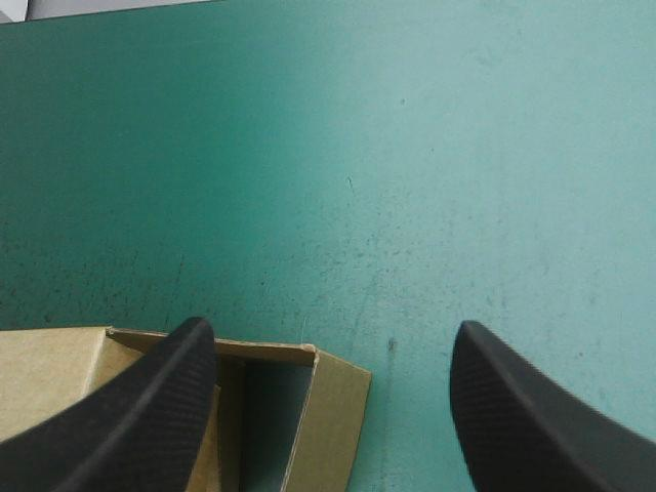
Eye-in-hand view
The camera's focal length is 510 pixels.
Report the depth value at the box seen at <338, 411>.
A: 19 centimetres
B: 55 centimetres
C: 32 centimetres
D: 11 centimetres
C

Report the depth value at the spot at pixel <171, 419>.
A: 18 centimetres
B: 35 centimetres
C: 9 centimetres
D: 5 centimetres
C

Report the depth value at the spot at pixel <492, 58>.
A: 15 centimetres
B: 45 centimetres
C: 77 centimetres
D: 26 centimetres
B

Report the depth value at the spot at pixel <312, 244>.
A: 43 centimetres
B: 133 centimetres
C: 24 centimetres
D: 76 centimetres
A

Report the depth value at the spot at pixel <103, 237>.
A: 34 centimetres
B: 23 centimetres
C: 48 centimetres
D: 16 centimetres
C

Report the depth value at the spot at pixel <306, 35>.
A: 108 centimetres
B: 11 centimetres
C: 50 centimetres
D: 23 centimetres
C

